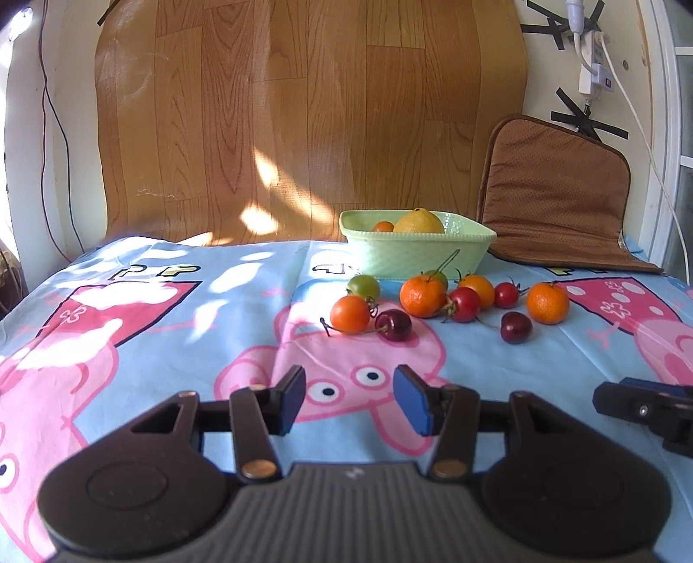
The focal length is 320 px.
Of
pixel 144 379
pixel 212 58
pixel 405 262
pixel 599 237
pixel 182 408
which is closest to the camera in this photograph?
pixel 182 408

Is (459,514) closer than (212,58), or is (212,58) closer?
(459,514)

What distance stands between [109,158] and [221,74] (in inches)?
10.77

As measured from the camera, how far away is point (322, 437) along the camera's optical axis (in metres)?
0.158

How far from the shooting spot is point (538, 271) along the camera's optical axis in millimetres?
381

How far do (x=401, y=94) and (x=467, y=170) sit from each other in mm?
174

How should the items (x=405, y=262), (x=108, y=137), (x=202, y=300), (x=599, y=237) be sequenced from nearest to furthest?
(x=202, y=300), (x=405, y=262), (x=108, y=137), (x=599, y=237)

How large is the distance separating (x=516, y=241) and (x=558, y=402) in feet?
1.280

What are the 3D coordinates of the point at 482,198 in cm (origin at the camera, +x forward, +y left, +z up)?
(50.9, -22.1, 17.1)

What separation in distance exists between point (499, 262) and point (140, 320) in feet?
1.441

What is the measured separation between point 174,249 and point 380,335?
0.376 metres

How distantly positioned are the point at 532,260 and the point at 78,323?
562 mm

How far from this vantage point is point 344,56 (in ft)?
1.278

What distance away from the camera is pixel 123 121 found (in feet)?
1.337

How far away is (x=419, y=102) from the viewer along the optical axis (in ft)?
1.398

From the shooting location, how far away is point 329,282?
0.338 metres

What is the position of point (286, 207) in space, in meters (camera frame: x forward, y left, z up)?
(0.516, 0.113, 0.151)

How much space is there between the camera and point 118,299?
0.969 feet

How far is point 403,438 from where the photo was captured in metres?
0.158

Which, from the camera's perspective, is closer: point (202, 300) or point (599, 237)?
point (202, 300)

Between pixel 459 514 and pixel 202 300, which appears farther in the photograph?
pixel 202 300

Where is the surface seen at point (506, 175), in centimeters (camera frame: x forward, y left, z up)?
(48.0, -25.9, 20.9)

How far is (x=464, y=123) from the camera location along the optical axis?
448 millimetres
